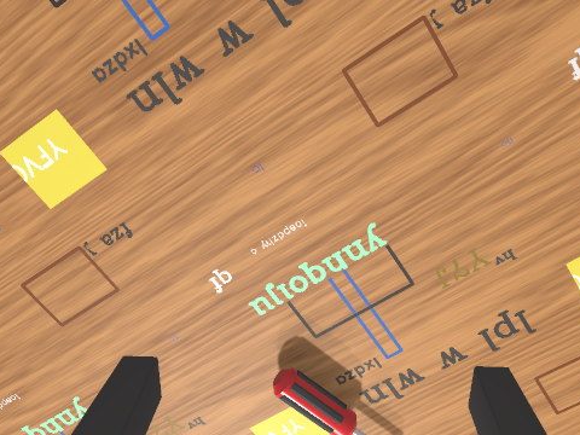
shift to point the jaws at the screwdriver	0 centimeters left / 10 centimeters down.
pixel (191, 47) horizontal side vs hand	Left.
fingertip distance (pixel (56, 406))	22 centimeters.
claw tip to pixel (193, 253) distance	14 centimeters.
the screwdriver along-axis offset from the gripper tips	11 centimeters.
